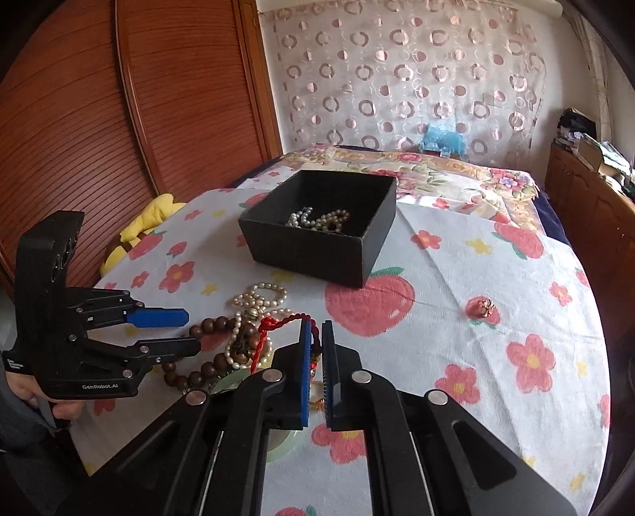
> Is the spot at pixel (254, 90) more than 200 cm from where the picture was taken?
no
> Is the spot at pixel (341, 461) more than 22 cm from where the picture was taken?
no
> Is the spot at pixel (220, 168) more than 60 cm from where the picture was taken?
yes
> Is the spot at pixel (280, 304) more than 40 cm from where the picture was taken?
no
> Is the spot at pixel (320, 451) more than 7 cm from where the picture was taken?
yes
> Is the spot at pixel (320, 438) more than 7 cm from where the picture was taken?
yes
